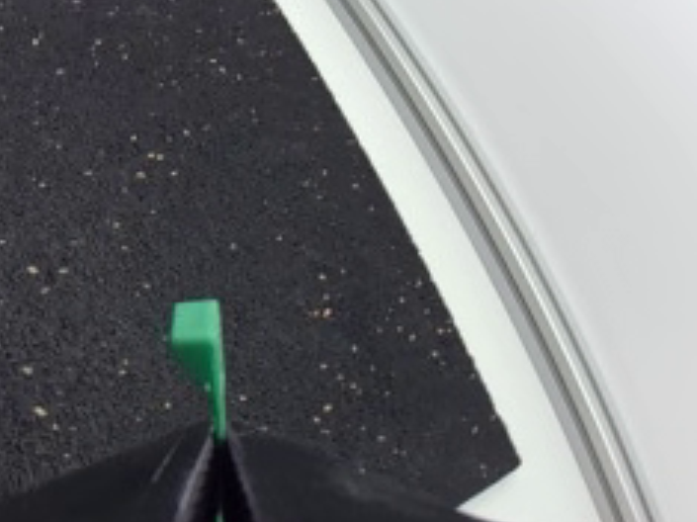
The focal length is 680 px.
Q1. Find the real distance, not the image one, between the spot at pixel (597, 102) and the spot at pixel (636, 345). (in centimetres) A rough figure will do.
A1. 21 centimeters

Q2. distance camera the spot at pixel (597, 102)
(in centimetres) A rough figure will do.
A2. 54 centimeters

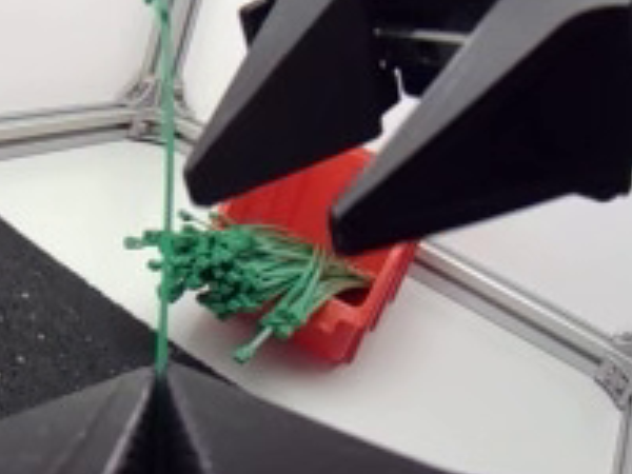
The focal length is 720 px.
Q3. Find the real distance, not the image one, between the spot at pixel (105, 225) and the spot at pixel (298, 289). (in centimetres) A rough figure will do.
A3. 24 centimeters

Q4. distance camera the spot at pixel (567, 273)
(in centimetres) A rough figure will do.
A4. 77 centimeters

